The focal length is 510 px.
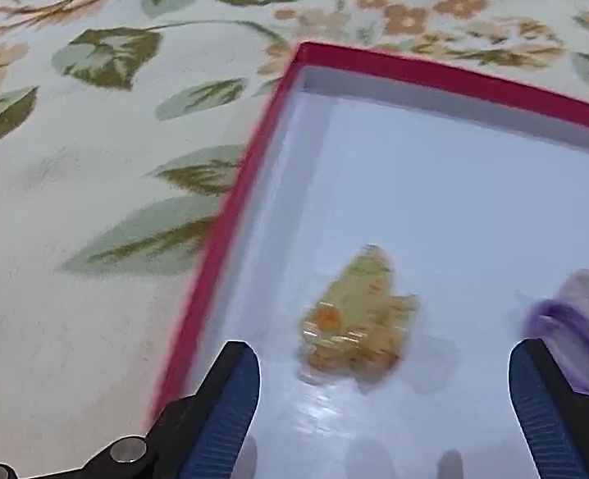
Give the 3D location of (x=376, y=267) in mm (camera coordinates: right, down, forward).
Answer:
(28, 10, 170)

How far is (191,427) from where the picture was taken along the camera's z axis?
8.9 cm

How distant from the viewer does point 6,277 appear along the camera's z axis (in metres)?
0.21

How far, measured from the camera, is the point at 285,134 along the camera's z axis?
23.3 centimetres

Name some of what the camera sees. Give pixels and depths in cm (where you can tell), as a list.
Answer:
- coiled purple band (582, 332)
- yellow hair clip (356, 324): 16.2 cm

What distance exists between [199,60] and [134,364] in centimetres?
19.0

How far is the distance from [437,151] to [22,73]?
0.28m

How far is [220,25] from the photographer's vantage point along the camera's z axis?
1.014 feet

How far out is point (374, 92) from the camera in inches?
9.62

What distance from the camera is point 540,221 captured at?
20.8 centimetres

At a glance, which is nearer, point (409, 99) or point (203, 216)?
point (203, 216)

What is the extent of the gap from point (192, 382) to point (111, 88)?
20.0cm

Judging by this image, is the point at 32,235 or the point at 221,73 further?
the point at 221,73

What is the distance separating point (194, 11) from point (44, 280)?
21.0 centimetres

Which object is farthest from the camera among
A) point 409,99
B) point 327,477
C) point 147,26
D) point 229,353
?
point 147,26

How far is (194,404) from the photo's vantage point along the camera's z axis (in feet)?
0.32

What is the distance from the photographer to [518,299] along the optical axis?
0.19 m

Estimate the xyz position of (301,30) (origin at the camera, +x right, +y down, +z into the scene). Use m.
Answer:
(0.001, -0.131, 0.301)
